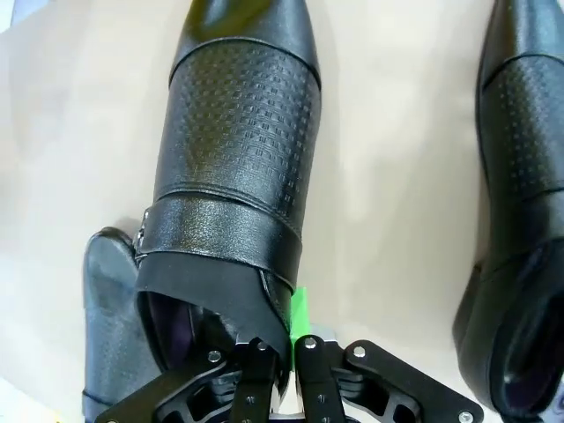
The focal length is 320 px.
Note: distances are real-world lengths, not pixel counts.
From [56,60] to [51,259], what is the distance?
19.5cm

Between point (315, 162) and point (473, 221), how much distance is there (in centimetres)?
11.1

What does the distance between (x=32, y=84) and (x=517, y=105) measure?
371mm

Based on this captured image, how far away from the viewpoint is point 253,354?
10.0 centimetres

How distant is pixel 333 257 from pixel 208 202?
12.0 cm

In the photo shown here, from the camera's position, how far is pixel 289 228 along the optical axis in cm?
11.9

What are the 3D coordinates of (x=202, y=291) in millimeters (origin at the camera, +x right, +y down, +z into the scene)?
(-26, 24, 100)

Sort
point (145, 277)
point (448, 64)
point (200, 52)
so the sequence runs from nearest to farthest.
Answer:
point (145, 277) → point (200, 52) → point (448, 64)

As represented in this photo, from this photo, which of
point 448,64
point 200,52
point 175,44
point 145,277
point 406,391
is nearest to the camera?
point 406,391

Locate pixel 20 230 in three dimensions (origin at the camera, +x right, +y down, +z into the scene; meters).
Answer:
(-0.287, 0.014, 0.269)

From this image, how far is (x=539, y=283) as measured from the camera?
0.104 metres

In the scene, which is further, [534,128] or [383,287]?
[383,287]

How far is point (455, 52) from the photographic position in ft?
0.508

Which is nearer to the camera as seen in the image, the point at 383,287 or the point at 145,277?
the point at 145,277

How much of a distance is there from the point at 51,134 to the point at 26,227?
11.5cm

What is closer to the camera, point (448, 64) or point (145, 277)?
point (145, 277)

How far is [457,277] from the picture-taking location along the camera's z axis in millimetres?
195

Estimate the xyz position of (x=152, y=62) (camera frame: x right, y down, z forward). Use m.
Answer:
(-0.089, -0.108, 0.192)

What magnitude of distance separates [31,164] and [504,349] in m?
0.389

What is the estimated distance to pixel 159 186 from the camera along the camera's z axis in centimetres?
12.1

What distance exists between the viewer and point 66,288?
10.78 inches

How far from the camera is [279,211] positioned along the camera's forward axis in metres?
0.116

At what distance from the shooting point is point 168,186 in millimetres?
116
